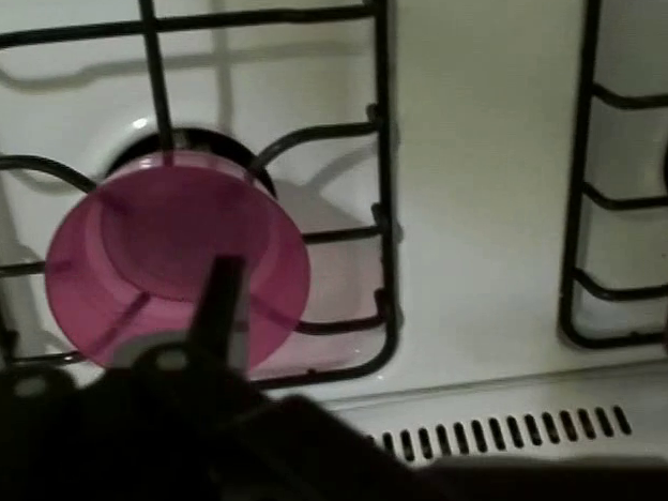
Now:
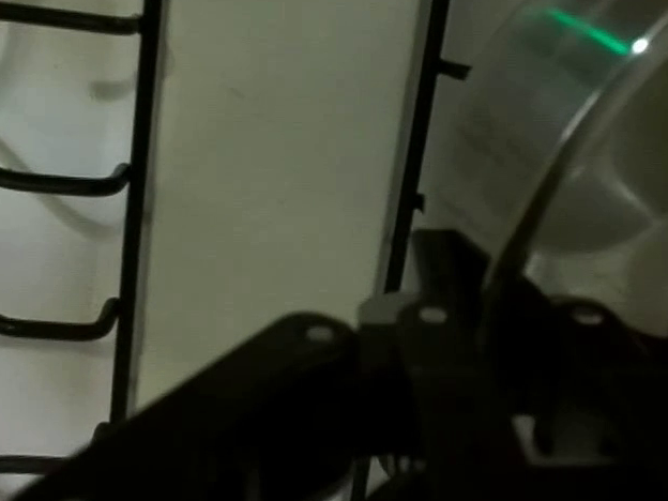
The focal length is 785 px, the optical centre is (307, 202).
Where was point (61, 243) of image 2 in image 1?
out of view
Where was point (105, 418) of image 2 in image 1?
[367, 110]
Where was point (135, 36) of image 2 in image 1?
out of view
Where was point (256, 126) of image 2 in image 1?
out of view
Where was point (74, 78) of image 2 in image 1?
out of view
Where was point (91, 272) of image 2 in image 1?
out of view
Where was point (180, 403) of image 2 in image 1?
on the gripper
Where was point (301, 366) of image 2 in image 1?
on the gripper
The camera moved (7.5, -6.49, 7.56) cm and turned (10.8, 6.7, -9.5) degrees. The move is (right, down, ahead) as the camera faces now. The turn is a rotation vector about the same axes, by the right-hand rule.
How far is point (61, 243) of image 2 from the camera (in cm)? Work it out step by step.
Same point in image 1: out of view, so can't triangulate
Depth by eye ~ 33.2 cm
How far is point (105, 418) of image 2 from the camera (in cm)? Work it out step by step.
Same point in image 1: (367, 110)
Lens distortion: small
With the camera's turn undone = (367, 110) rotated by (-10.8, -6.7, 9.5) degrees = (277, 262)
Disparity in x = 277 - 105 = 172 px
Pixels from centre = 277 - 307 = -30 px
Depth = (focal length * move right - pixels from centre * move ahead) / disparity = (785 * 7.5 - (-30) * 7.56) / 172 = (5887.5 - (-226.8)) / 172 = 6114.3 / 172 = 35.5 cm
